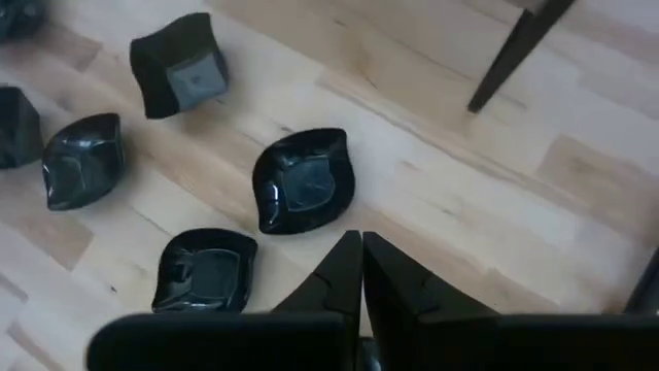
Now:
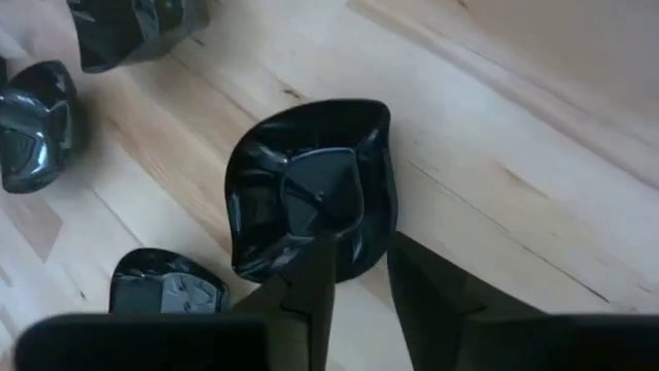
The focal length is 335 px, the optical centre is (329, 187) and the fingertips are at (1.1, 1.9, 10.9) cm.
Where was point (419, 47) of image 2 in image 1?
[355, 104]
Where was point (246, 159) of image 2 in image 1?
[269, 163]
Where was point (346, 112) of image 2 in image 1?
[324, 135]
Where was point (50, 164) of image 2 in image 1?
[106, 183]
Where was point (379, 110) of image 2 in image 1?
[341, 133]
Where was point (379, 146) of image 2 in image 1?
[344, 149]
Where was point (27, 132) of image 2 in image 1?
[83, 163]
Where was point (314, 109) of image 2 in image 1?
[305, 134]
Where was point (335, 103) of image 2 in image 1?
[317, 130]
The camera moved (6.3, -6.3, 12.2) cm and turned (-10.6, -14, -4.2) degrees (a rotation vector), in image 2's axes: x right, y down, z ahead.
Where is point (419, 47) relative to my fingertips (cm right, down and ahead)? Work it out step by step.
Same point in image 1: (355, 104)
Lens distortion: small
Without the rotation = (355, 104) rotated by (10.6, 14, 4.2) degrees = (455, 33)
Parallax in x = 455 − 419 = 36 px
Pixels from centre = 455 − 329 = 126 px
Depth = (focal length × move right − pixels from centre × move ahead) ÷ parallax = (335 × 6.3 − 126 × 12.2) ÷ 36 = (2110.5 − 1537.2) ÷ 36 = 573.3 ÷ 36 = 15.9 cm
Right of the camera = (x − centre x) × depth ÷ focal length = (419 − 329) × 15.9 ÷ 335 = 4.3 cm
Down from the camera = (y − centre y) × depth ÷ focal length = (47 − 187) × 15.9 ÷ 335 = -6.6 cm
From the fingertips = (right, down, depth) − fingertips = (4.3, -6.6, 15.9) − (1.1, 1.9, 10.9) = (3.2, -8.5, 5.0) cm
Would closing now pinch that exact spot? no
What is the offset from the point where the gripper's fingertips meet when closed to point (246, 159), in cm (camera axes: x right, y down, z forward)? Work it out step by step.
Same point in image 1: (269, 163)
Lens distortion: small
Without the rotation = (269, 163) rotated by (10.6, 14, 4.2) degrees = (355, 98)
Parallax in x = 355 − 246 = 109 px
Pixels from centre = 355 − 329 = 26 px
Depth = (focal length × move right − pixels from centre × move ahead) ÷ parallax = (335 × 6.3 − 26 × 12.2) ÷ 109 = (2110.5 − 317.2) ÷ 109 = 1793.3 ÷ 109 = 16.5 cm
Right of the camera = (x − centre x) × depth ÷ focal length = (246 − 329) × 16.5 ÷ 335 = -4.1 cm
Down from the camera = (y − centre y) × depth ÷ focal length = (159 − 187) × 16.5 ÷ 335 = -1.4 cm
From the fingertips = (right, down, depth) − fingertips = (-4.1, -1.4, 16.5) − (1.1, 1.9, 10.9) = (-5.2, -3.3, 5.6) cm
Would closing now pinch that exact spot? no
